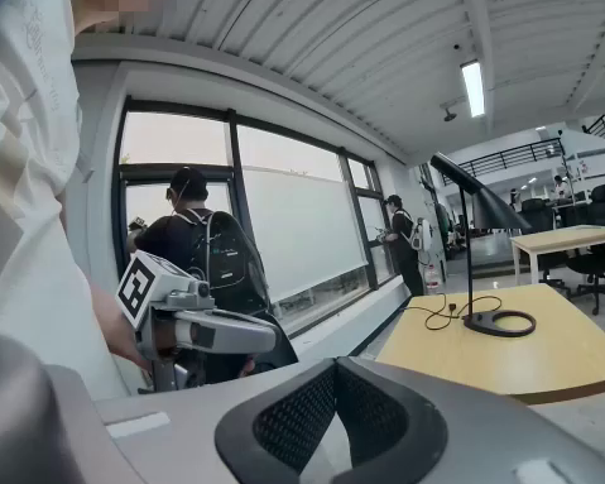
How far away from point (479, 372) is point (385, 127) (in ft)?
11.391

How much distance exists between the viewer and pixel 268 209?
1833 mm

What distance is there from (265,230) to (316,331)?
1.042m

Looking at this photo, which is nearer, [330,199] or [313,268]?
[313,268]

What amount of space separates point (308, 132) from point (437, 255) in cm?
272.8

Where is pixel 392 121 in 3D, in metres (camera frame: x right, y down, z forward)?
(1.345, -1.962, 2.621)

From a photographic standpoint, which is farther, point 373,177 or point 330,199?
point 373,177

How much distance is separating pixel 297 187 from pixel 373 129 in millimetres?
1825

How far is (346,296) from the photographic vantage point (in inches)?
90.02

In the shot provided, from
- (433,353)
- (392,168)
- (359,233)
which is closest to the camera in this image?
(433,353)

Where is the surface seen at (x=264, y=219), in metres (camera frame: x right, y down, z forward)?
(-0.350, -0.211, 1.783)

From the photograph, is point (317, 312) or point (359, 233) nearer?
point (317, 312)

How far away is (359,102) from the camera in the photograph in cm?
220.6

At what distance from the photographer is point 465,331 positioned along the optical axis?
15.12 inches

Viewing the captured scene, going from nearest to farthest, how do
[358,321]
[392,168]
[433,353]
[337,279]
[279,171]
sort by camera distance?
[433,353], [358,321], [279,171], [337,279], [392,168]

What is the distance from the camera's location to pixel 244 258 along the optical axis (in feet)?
2.948

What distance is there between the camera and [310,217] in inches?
84.76

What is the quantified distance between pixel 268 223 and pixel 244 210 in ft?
0.966

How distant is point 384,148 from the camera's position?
3.085 metres

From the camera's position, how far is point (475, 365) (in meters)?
0.260

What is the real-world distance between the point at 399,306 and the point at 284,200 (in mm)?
2096

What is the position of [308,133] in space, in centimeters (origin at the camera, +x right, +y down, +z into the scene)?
(4.8, -138.1, 231.1)

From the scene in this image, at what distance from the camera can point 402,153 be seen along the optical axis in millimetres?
3557
